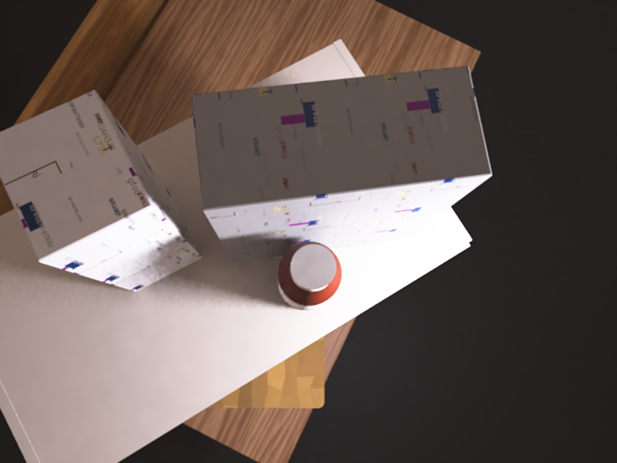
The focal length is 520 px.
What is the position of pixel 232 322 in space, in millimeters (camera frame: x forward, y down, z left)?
(445, 78, 65)

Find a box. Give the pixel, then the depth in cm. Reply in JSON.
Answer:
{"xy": [92, 197], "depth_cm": 27.0}

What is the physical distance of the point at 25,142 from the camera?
0.898 feet

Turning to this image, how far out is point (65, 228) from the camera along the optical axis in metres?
0.27

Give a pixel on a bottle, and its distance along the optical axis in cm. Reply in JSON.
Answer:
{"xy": [308, 275], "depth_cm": 34.2}

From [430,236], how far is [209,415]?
0.73 m

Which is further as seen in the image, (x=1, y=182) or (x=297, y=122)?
(x=1, y=182)

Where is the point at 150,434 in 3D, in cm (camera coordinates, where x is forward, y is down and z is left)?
(42.4, 16.4, 12.9)

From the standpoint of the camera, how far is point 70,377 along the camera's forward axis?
0.43 m

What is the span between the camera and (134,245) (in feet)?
1.05

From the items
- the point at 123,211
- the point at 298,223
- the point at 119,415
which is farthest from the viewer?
the point at 119,415

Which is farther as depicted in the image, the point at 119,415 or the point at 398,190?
the point at 119,415

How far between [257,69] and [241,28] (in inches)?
4.16

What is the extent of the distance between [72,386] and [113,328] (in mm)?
55

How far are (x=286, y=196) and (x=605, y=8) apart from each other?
8.204 ft

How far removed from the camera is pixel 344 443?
1.82 m

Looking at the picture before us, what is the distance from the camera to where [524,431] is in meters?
1.86

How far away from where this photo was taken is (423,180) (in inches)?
10.93

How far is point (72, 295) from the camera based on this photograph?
0.44 m
